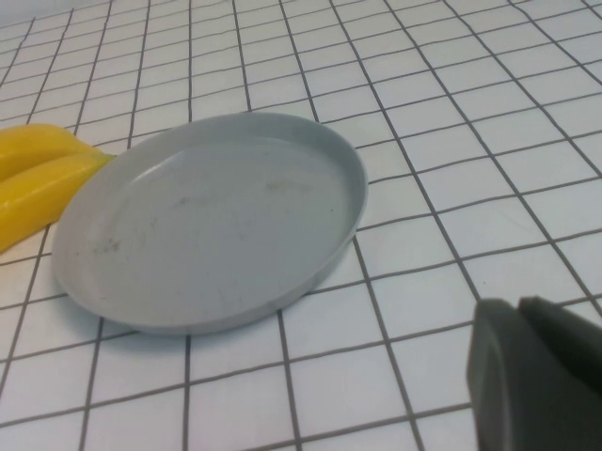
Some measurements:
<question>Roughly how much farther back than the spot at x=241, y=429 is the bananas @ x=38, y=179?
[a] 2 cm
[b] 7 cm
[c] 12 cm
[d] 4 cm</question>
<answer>[c] 12 cm</answer>
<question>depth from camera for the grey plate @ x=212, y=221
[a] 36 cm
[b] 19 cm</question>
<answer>[a] 36 cm</answer>
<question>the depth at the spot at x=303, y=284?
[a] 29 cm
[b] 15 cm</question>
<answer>[a] 29 cm</answer>
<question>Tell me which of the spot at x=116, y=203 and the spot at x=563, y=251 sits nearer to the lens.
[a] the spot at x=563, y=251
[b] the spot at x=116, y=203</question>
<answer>[a] the spot at x=563, y=251</answer>
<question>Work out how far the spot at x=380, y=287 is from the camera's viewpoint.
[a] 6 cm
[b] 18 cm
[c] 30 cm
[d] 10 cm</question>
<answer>[c] 30 cm</answer>
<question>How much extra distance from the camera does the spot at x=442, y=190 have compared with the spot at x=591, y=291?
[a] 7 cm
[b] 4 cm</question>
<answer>[a] 7 cm</answer>
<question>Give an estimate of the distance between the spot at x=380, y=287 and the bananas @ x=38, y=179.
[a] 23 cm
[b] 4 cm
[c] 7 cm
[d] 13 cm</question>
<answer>[a] 23 cm</answer>
